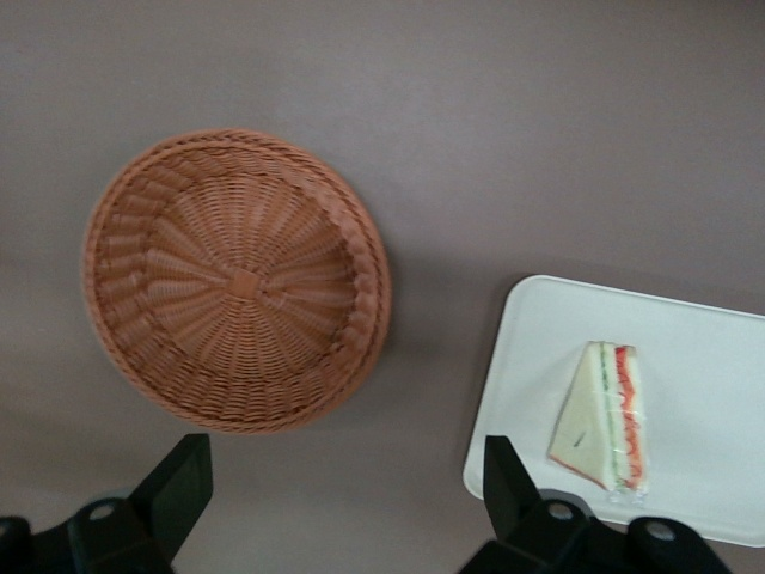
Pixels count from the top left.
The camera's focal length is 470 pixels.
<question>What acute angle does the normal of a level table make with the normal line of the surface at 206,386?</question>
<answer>45 deg</answer>
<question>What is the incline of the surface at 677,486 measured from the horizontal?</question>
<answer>0 deg</answer>
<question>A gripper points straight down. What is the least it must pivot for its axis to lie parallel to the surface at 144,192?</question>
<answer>30 deg</answer>
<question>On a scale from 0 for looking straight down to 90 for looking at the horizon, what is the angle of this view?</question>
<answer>13 deg</answer>
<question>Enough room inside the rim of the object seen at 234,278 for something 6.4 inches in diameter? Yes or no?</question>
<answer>yes</answer>
